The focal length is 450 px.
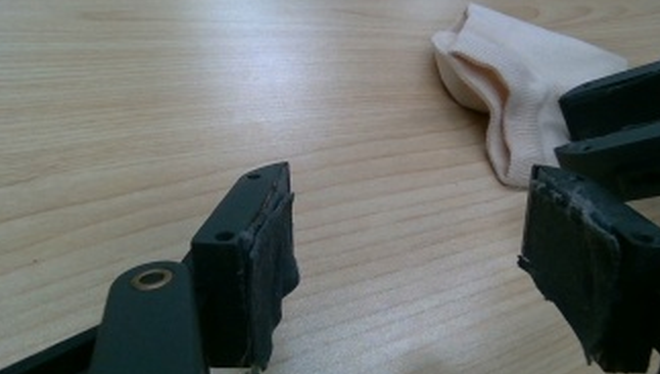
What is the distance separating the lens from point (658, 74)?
154 millimetres

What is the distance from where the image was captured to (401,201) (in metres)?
0.153

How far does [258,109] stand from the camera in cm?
17.4

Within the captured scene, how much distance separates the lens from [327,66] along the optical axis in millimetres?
199

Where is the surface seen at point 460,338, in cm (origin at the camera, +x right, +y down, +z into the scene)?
(3.7, 4.3, 12.2)

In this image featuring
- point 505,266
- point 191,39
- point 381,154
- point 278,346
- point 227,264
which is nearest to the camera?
point 227,264

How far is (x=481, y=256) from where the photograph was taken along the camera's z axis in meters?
0.142

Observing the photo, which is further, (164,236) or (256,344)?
(164,236)

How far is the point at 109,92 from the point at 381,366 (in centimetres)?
13.5

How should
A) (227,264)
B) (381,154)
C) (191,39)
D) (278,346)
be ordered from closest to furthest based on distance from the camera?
(227,264)
(278,346)
(381,154)
(191,39)

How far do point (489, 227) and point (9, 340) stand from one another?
13.8cm

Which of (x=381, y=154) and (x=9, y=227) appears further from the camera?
(x=381, y=154)

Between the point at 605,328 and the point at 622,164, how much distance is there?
0.091m

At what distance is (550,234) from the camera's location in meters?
0.084

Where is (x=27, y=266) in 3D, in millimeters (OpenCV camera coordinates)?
(-78, 21, 121)

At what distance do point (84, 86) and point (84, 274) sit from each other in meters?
0.080

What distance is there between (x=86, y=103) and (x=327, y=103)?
0.087 meters

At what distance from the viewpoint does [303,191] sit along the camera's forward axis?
150 mm

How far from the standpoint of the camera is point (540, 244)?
0.289 feet

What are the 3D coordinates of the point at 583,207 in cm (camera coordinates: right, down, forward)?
(4.5, 0.4, 7.5)

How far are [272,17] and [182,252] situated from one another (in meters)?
0.136

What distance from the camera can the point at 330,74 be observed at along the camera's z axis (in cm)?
19.6

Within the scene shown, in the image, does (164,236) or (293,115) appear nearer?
(164,236)
